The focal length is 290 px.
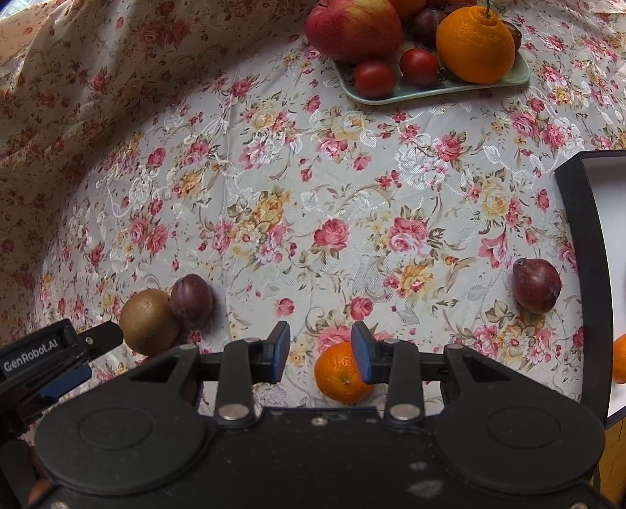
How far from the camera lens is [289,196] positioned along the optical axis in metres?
0.21

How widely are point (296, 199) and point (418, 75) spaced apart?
139mm

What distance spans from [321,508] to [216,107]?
0.30m

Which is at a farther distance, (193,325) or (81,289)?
(81,289)

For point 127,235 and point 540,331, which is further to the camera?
point 127,235

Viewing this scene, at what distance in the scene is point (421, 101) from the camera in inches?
8.01

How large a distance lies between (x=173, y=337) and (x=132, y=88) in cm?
27.4

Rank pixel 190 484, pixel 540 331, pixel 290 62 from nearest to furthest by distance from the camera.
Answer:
pixel 190 484 < pixel 540 331 < pixel 290 62

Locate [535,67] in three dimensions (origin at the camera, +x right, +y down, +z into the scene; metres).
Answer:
(0.212, -0.188, 0.182)

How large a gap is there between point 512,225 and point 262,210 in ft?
0.62

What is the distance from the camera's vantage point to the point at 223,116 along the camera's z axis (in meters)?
0.24

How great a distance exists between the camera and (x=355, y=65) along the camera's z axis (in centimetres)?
21.1

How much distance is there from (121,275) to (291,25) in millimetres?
311

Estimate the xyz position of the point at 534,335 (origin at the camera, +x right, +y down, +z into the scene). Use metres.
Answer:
(0.156, 0.057, 0.166)

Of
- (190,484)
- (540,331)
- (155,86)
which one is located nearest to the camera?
(190,484)

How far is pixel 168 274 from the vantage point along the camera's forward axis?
230mm

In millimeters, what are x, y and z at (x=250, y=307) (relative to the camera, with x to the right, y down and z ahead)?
(-53, 38, 210)

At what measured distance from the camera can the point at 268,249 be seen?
21.3 cm

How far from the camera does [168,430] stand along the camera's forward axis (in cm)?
4.5

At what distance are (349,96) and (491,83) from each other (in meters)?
0.12

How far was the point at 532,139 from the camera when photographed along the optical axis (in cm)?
17.9

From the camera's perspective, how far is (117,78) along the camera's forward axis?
205 mm

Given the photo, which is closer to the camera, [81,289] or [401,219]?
[401,219]
